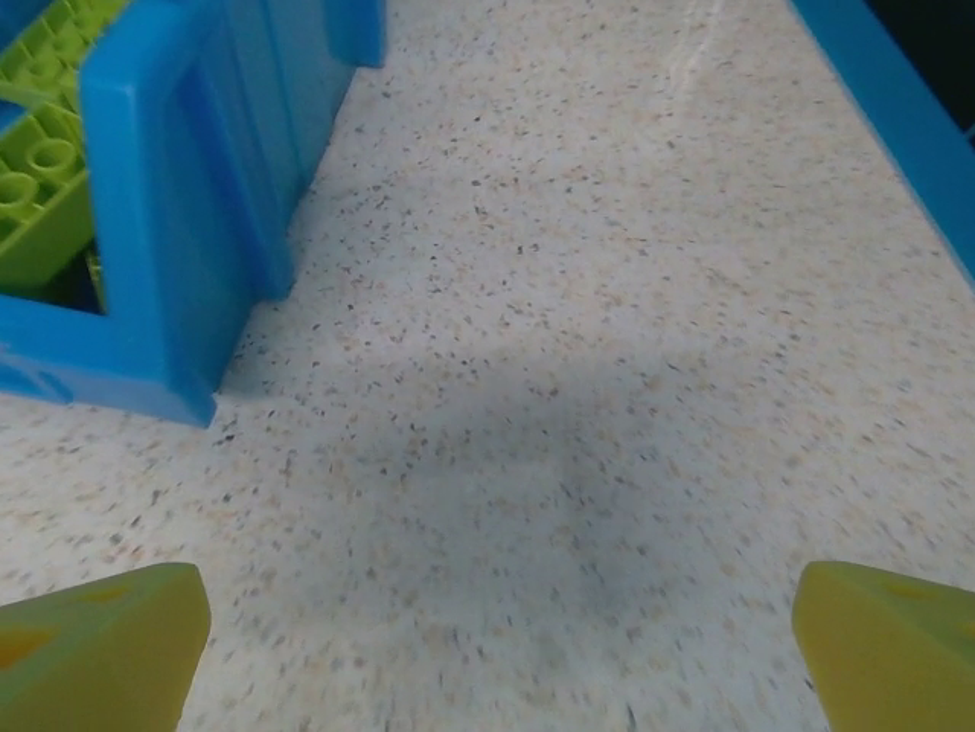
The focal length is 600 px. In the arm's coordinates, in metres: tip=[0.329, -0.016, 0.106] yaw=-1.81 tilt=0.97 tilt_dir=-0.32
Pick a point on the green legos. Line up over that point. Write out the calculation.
Green legos: at (40, 168)
Where the gripper would land: (461, 645)
Gap right in the image ≈ -0.132 m
Gap up in the image ≈ 0.124 m
Image right, in the arm's axes = (cos(yaw), sin(yaw)) = (cos(-1.81), sin(-1.81)) = (-0.237, -0.972)
Image up, in the arm's axes = (-sin(yaw), cos(yaw)) = (0.972, -0.237)
Move = gap right · image right + gap up · image up = -0.132 · (-0.237, -0.972) + 0.124 · (0.972, -0.237) = (0.152, 0.099) m
Goal = tip + move = (0.329, -0.016) + (0.152, 0.099) = (0.481, 0.083) m
Length of the move = √(0.152² + 0.099²) = 0.181 m
Already lined up (within 0.02 m)? 0.181 ≥ 0.02, so no
